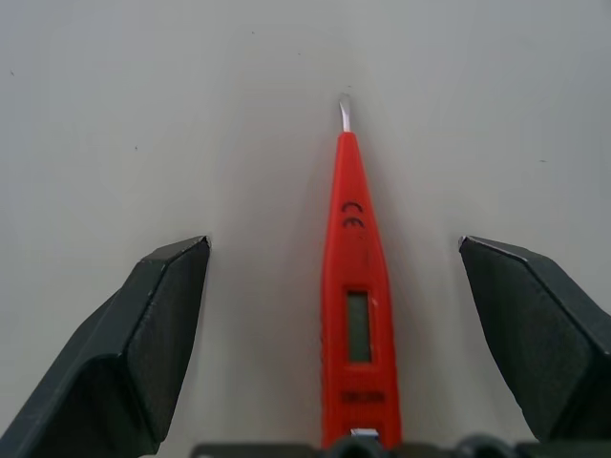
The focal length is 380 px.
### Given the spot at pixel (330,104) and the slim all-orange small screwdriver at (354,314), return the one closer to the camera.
Going with the slim all-orange small screwdriver at (354,314).

